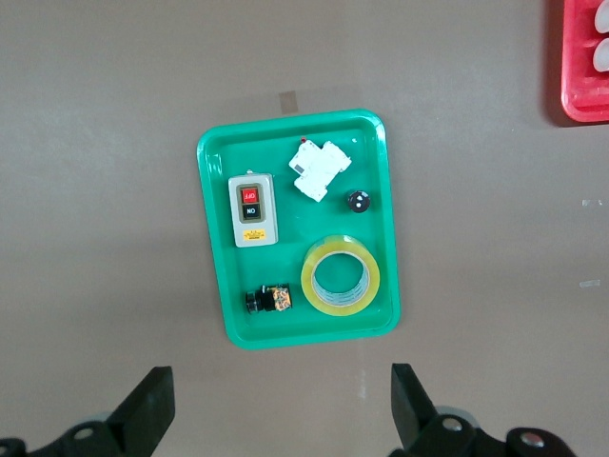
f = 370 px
[request] Suppose the wrist-camera picture is spun 180 degrees. Of the tape or the black capacitor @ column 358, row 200, which ends up closer to the image's top?
[reply] the tape
[request] Splitting the photo into two halves along a vertical line through the gripper, is the tape missing from the left or right part?
[reply] left
